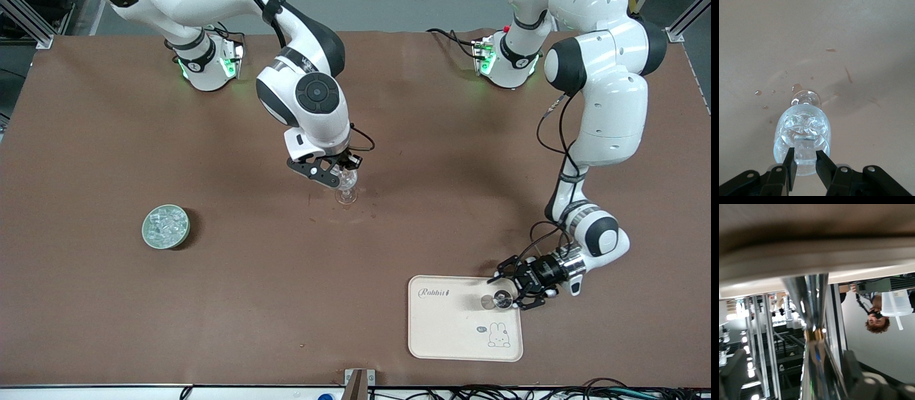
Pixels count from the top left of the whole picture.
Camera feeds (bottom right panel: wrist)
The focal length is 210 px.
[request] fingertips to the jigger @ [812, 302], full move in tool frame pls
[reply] right: 1.3 cm, then up: 5.8 cm, then back: 4.2 cm
